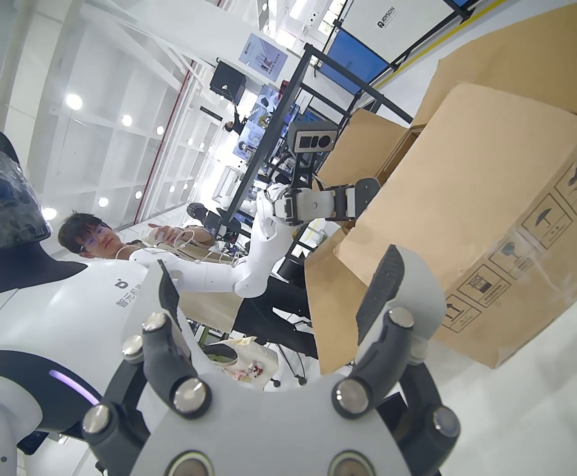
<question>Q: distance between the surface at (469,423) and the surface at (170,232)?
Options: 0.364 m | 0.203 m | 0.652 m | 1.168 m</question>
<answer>1.168 m</answer>
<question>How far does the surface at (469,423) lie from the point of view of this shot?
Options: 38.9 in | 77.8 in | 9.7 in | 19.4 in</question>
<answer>9.7 in</answer>
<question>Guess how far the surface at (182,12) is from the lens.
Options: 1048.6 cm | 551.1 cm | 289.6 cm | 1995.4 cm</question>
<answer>289.6 cm</answer>
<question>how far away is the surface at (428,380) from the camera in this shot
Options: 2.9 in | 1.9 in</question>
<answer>2.9 in</answer>
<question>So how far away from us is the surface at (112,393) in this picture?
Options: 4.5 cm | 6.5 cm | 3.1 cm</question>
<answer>6.5 cm</answer>
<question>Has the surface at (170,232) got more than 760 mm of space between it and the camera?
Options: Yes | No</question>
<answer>Yes</answer>
